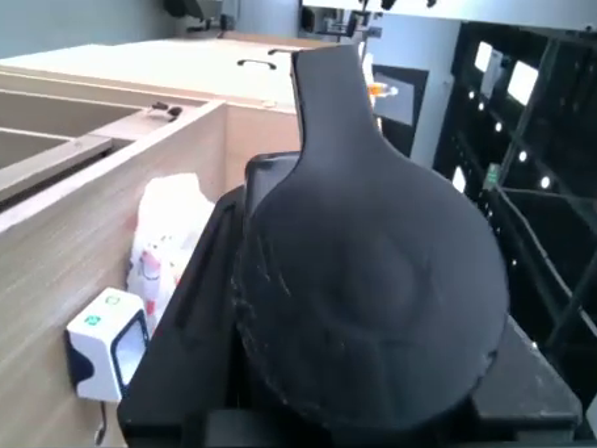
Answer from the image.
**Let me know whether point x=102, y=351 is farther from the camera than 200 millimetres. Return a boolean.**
true

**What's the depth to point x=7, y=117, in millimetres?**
1001 millimetres

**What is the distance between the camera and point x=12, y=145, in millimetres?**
734 millimetres

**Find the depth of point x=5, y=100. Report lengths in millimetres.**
982 millimetres

